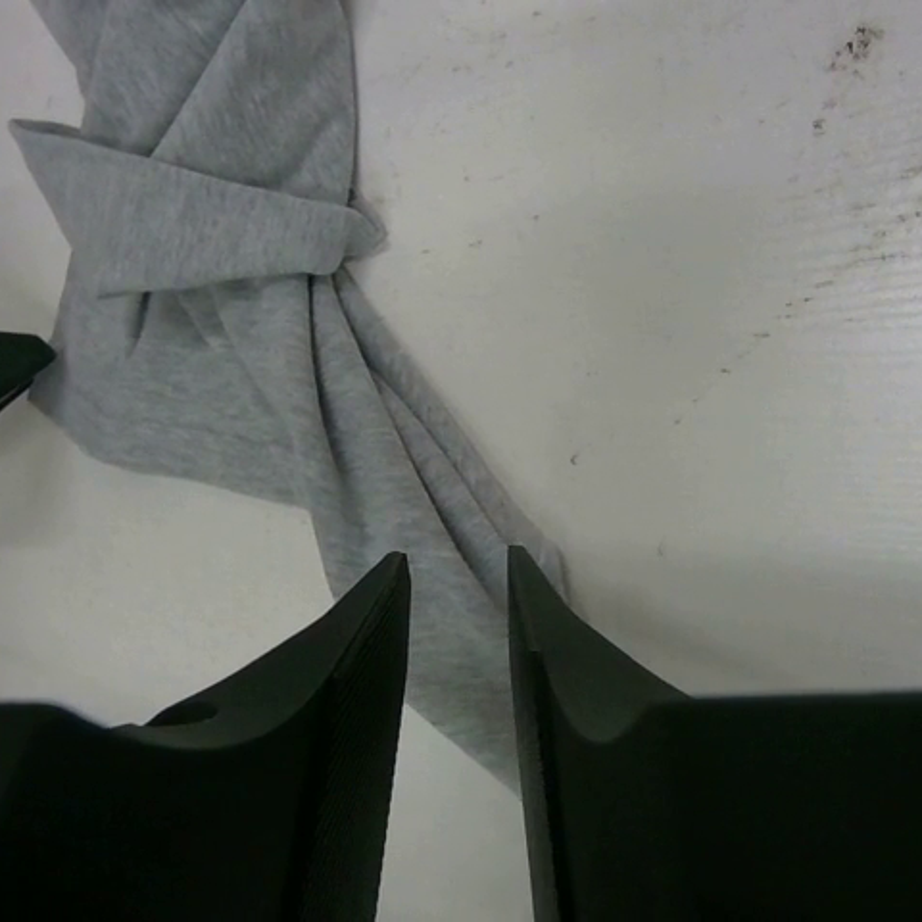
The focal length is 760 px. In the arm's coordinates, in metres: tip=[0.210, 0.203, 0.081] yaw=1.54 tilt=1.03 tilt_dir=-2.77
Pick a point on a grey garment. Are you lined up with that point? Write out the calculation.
Grey garment: at (229, 360)
Spot straight below the gripper: (595, 545)
Offset right in the picture ~ -0.136 m
Offset up in the picture ~ 0.064 m
Picture right, in the arm's axes = (cos(yaw), sin(yaw)) = (cos(1.54), sin(1.54)) = (0.031, 1.000)
Picture up, in the arm's axes = (-sin(yaw), cos(yaw)) = (-1.000, 0.031)
Move = offset right * picture right + offset up * picture up = -0.136 * (0.031, 1.000) + 0.064 * (-1.000, 0.031) = (-0.068, -0.134) m
Goal = tip + move = (0.210, 0.203) + (-0.068, -0.134) = (0.142, 0.069) m
Distance to move = sqrt((-0.068)**2 + (-0.134)**2) = 0.150 m
Lined up (within 0.02 m)? 0.150 >= 0.02, so no
